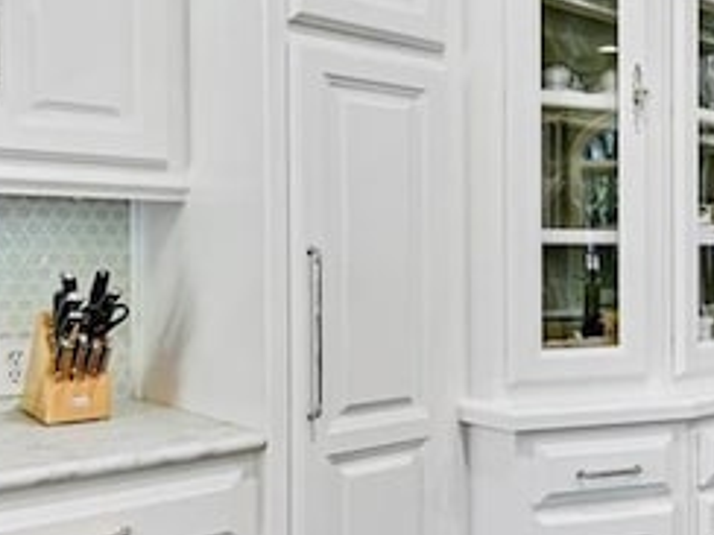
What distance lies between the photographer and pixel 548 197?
2023mm

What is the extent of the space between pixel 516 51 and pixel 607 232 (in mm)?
447

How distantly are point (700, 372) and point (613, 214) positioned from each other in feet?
1.43

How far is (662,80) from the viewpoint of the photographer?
79.6 inches

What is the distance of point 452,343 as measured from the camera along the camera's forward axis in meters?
2.02

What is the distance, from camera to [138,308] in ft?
7.52

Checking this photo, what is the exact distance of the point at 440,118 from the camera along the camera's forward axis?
2.00 metres

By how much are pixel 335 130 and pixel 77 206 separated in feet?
2.23

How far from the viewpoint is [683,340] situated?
6.69ft

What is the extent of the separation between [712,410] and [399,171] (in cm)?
88

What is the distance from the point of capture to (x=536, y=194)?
197 centimetres

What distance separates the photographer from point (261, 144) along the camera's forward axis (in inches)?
71.8

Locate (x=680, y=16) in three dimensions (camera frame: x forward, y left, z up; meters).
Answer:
(2.03, -0.74, 0.58)

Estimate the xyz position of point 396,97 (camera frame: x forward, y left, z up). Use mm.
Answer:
(1944, -90, 349)

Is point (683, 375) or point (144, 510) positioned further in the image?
point (683, 375)

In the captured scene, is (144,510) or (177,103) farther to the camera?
(177,103)

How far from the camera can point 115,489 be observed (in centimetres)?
171

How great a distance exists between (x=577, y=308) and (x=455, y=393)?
33cm

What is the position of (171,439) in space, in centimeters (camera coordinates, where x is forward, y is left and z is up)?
(179, 32, -31)

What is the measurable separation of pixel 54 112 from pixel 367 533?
1.04m
